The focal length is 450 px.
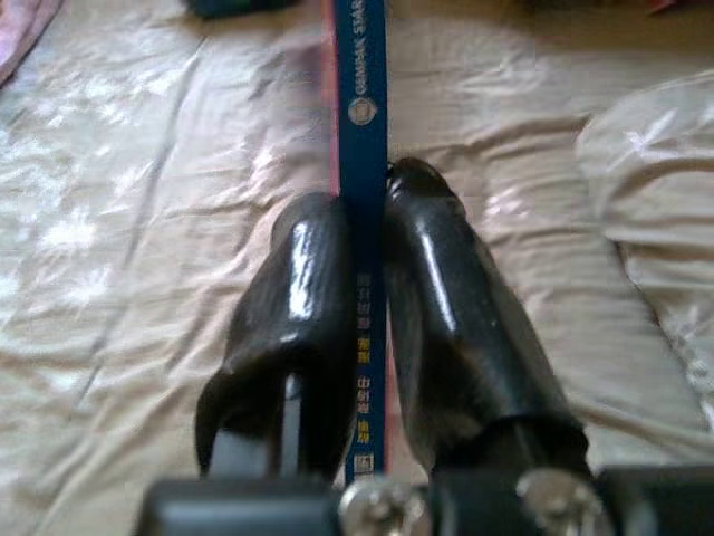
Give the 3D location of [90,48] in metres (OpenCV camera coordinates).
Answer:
(-0.498, -0.408, 0.835)

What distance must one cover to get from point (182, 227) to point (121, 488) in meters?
0.291

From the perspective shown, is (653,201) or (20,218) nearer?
(653,201)

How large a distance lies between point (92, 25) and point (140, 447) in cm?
88.4

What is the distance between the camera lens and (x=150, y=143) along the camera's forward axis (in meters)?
0.649

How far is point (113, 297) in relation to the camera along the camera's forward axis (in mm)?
488

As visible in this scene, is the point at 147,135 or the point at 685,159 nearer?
the point at 685,159

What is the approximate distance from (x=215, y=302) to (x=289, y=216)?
16.50 inches

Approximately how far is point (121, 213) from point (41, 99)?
362 mm

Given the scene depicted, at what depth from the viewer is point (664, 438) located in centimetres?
34.0

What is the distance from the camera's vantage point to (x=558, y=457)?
2.60 inches

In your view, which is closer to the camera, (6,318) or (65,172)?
(6,318)

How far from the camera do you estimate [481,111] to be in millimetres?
607

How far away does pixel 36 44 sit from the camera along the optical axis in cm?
85.9

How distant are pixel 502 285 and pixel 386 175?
3.0cm

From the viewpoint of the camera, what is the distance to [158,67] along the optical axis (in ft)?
2.532

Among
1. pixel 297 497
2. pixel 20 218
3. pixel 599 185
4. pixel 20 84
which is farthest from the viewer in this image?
pixel 20 84

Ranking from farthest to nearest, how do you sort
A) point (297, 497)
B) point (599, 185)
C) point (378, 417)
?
point (599, 185)
point (378, 417)
point (297, 497)

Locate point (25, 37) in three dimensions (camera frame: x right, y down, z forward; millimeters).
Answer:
(-614, -423, 827)

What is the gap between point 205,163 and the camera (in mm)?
608

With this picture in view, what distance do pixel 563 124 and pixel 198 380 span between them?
1.740ft

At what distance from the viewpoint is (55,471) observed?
15.01 inches

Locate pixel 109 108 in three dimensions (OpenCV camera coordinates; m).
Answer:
(-0.394, -0.251, 0.713)
